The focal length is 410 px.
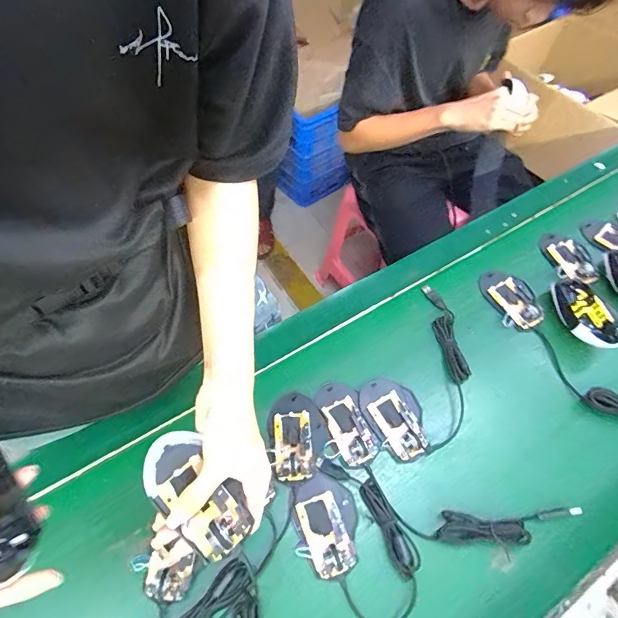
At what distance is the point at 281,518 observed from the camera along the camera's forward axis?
475 millimetres

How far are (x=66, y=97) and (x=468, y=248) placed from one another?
61.3 centimetres

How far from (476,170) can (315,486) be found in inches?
33.92

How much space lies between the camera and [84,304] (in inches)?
13.20

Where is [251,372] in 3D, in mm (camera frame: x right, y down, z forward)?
(-53, 58, 379)

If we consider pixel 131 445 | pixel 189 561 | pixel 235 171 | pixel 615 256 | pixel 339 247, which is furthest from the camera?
pixel 339 247

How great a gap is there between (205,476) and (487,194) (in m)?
0.963

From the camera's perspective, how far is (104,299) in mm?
344

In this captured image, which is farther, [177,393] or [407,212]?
[407,212]

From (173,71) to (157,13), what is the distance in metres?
0.034

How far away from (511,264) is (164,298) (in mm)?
548

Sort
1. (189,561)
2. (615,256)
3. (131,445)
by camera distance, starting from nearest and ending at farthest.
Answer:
(189,561)
(131,445)
(615,256)

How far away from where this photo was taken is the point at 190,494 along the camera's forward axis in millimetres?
347

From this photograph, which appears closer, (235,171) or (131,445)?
(235,171)

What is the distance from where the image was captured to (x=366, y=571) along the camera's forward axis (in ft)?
1.493

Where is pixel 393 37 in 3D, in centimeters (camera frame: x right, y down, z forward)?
(15.9, -51.4, 78.0)

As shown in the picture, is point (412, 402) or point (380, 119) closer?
point (412, 402)

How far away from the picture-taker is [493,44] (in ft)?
2.881

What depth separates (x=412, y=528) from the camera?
18.53 inches

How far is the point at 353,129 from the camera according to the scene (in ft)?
2.964

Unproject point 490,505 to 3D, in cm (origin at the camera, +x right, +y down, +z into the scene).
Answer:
(21.2, 23.0, 48.3)

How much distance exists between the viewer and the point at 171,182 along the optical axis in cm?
34.9

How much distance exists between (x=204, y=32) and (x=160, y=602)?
50.6 centimetres
